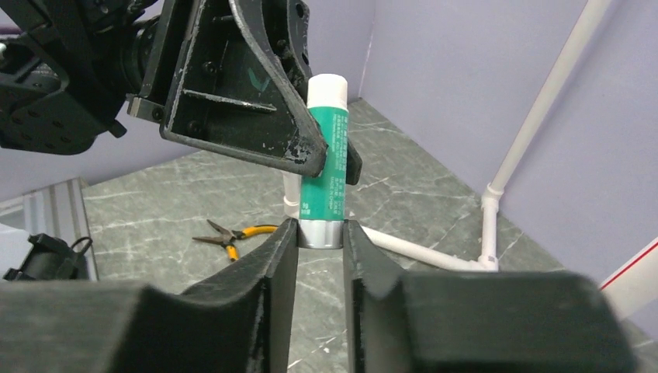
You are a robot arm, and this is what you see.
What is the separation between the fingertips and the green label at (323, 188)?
About 21 mm.
